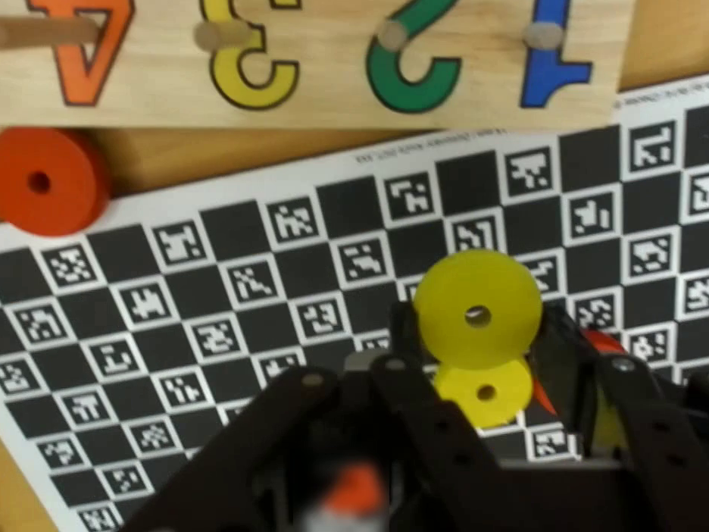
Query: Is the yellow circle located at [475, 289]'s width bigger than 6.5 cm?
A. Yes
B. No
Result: B
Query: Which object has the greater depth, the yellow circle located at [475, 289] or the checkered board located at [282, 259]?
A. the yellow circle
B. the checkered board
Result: B
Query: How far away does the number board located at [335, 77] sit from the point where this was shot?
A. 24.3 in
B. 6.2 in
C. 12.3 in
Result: B
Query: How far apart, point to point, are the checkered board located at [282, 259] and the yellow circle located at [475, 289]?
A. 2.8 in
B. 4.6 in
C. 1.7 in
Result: A
